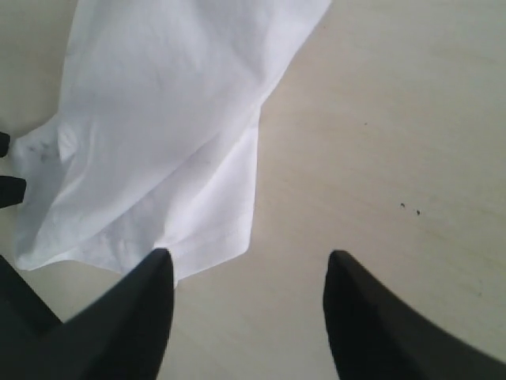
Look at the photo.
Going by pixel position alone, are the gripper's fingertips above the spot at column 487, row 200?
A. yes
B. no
B
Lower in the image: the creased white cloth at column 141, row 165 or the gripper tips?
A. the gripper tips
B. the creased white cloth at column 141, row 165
A
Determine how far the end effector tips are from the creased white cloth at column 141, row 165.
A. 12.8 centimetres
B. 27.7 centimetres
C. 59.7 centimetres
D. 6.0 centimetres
A
